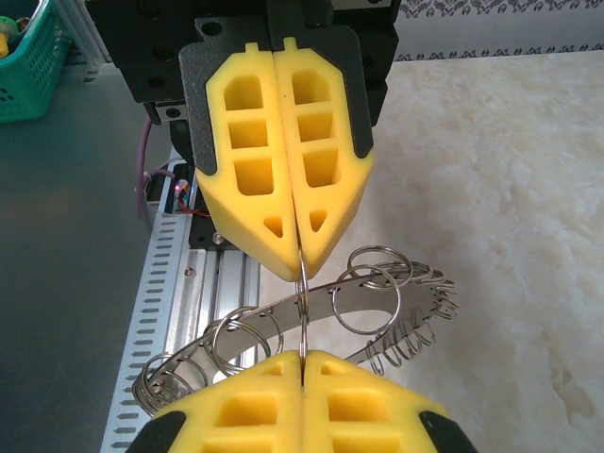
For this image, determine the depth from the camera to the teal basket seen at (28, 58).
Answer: The teal basket seen at (28, 58) sits about 50.5 centimeters away.
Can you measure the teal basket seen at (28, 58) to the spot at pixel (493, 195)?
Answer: roughly 63.9 centimeters
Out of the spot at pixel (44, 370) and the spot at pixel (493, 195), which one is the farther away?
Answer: That would be the spot at pixel (493, 195).
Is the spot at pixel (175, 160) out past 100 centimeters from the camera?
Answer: Nope
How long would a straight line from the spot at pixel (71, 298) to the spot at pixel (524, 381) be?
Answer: It comes to 45.0 centimeters.
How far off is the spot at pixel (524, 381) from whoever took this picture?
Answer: Estimated at 32.6 centimeters.
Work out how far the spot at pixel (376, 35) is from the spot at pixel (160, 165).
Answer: 41.9 centimeters or so.
